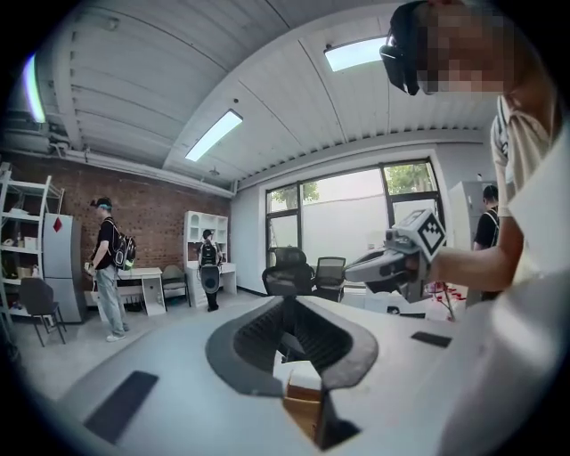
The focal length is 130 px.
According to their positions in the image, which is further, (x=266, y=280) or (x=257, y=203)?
(x=257, y=203)

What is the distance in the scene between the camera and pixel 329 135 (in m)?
1.843

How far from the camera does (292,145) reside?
6.913 ft

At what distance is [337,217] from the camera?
2.434m

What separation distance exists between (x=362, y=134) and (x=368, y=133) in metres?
0.102

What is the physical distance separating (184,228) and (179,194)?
0.770 m

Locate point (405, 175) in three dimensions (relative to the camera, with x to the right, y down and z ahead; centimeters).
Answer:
(208.0, -93.3, 179.0)

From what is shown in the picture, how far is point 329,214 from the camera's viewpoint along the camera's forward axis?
8.264 ft

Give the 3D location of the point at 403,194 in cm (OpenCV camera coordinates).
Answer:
(196.2, -56.6, 178.3)

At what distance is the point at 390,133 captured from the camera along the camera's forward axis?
1.564 m

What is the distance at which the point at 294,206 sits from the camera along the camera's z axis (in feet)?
9.642

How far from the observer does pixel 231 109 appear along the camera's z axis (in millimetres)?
1050

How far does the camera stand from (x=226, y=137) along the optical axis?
5.861ft

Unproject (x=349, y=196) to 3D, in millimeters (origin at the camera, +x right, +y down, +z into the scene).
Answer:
(1181, -599, 2332)

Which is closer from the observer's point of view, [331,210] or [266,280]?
[266,280]

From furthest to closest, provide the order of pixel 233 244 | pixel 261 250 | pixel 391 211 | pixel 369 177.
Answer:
pixel 233 244, pixel 261 250, pixel 369 177, pixel 391 211

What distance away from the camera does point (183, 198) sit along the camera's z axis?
2556 millimetres

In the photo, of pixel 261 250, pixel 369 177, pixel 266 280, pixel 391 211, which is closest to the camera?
pixel 266 280

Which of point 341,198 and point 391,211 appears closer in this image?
point 391,211

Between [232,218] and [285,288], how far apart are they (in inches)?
116.73

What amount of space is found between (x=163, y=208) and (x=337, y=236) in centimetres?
351.4

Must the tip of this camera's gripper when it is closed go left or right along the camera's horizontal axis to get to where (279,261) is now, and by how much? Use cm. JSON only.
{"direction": "left", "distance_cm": 6.1}

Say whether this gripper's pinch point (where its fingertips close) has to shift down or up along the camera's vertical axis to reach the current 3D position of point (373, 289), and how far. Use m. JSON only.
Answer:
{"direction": "down", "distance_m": 0.068}

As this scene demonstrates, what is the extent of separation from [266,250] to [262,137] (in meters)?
2.357

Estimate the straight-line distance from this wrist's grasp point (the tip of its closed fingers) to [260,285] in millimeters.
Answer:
3078

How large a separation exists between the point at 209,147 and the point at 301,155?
5.331ft

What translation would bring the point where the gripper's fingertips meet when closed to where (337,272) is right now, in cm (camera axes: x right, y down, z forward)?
(78.0, 61.2, 180.6)
